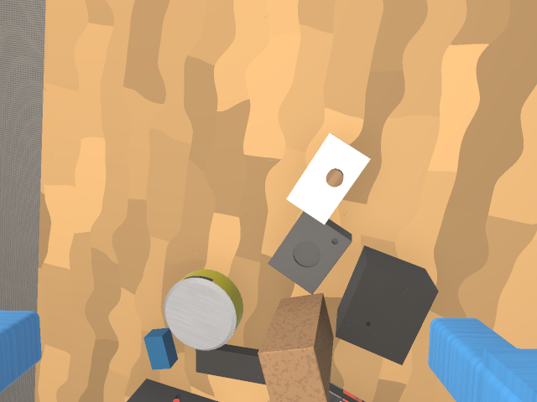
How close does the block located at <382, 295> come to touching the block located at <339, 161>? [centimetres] 5.0
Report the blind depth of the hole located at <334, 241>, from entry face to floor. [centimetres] 0.7
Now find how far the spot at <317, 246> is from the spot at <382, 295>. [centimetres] 7.4
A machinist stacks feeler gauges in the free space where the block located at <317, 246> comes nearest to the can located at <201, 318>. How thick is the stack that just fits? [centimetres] 5.7
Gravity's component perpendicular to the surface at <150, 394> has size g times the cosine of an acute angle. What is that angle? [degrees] 90
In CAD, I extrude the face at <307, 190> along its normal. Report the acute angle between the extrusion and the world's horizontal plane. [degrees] 90
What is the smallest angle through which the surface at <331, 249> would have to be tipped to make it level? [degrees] 0
